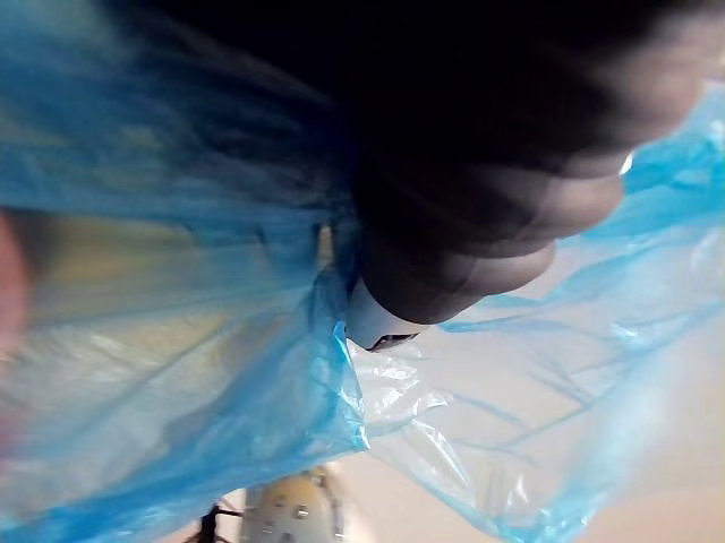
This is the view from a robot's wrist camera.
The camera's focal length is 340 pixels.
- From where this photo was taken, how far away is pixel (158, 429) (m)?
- 0.144m
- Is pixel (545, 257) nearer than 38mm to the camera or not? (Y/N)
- N
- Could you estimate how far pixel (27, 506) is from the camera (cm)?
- 12.2cm
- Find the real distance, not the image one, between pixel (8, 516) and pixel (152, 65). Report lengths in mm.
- 164mm
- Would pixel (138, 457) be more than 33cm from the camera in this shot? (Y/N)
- N
